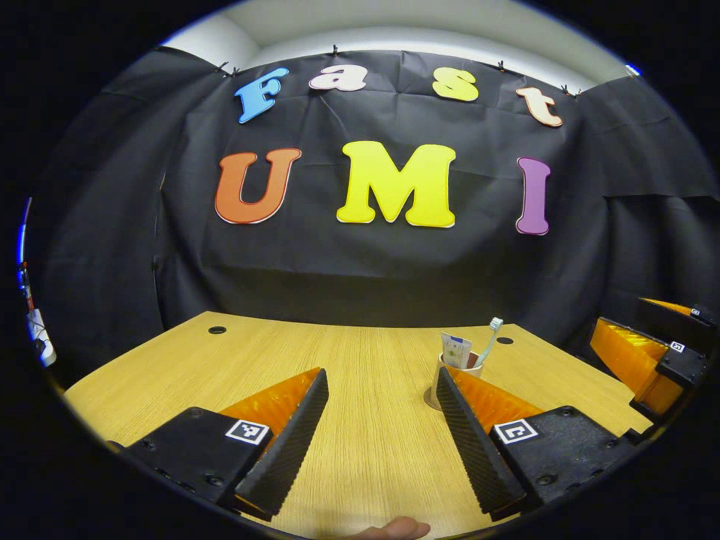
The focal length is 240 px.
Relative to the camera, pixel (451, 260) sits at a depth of 571 mm.
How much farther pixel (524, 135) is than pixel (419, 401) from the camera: 171 mm.
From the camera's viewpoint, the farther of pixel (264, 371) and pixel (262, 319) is pixel (262, 319).
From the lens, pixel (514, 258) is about 570 mm away.
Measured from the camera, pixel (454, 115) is 518 mm away.
